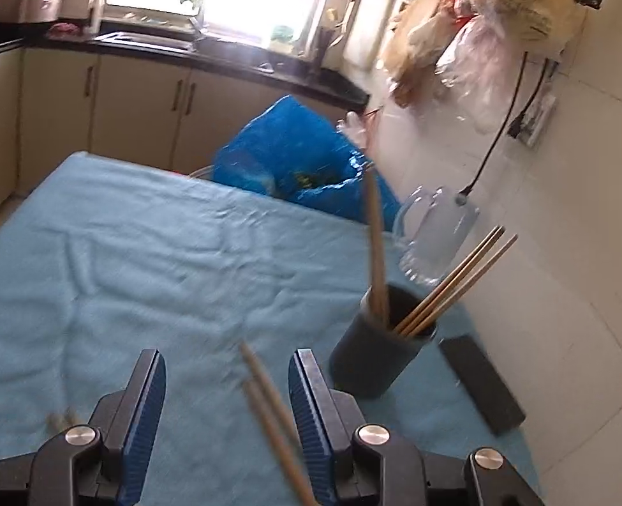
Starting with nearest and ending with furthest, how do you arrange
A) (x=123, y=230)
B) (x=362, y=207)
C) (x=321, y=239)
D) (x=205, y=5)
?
(x=123, y=230)
(x=321, y=239)
(x=362, y=207)
(x=205, y=5)

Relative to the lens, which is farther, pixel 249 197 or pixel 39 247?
pixel 249 197

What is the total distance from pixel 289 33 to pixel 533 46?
1.571m

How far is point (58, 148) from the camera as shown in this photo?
1.389m

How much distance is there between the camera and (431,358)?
497 mm

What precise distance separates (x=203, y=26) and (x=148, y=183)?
143.8 cm

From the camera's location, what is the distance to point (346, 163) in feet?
3.033

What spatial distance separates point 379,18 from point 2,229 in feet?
5.197

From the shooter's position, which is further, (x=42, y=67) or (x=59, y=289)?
(x=42, y=67)

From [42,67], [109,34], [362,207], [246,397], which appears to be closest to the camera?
[246,397]

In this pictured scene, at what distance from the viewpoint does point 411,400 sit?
41.9 cm

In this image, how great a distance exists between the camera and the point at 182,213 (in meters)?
0.545

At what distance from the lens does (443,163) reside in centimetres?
96.7

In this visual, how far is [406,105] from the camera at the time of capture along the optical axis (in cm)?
115.8

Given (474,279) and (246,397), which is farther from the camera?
(474,279)

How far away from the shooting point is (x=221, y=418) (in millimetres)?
312

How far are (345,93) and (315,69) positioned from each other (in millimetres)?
365

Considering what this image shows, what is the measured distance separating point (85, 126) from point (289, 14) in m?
1.202

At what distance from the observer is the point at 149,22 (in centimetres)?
164.2

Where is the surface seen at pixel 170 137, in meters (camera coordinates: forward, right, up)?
(1.464, -0.556, 0.475)

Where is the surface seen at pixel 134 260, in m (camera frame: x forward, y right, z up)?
(0.425, -0.204, -0.008)

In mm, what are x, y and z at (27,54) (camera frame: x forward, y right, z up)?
(1119, -1086, 826)

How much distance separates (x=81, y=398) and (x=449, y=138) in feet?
3.218
